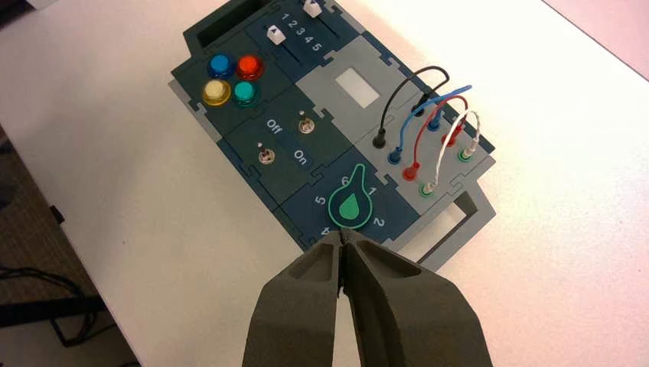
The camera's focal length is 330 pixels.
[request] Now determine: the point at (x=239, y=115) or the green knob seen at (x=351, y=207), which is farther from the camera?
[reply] My answer is the point at (x=239, y=115).
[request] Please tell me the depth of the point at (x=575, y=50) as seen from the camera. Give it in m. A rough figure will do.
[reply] Approximately 0.46 m.
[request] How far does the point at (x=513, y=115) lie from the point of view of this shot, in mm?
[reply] That's 435 mm.
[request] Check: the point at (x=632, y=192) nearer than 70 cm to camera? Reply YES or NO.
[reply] YES
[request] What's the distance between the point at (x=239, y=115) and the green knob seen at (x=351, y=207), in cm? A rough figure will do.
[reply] roughly 16 cm
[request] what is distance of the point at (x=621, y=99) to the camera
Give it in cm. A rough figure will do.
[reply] About 43 cm from the camera.
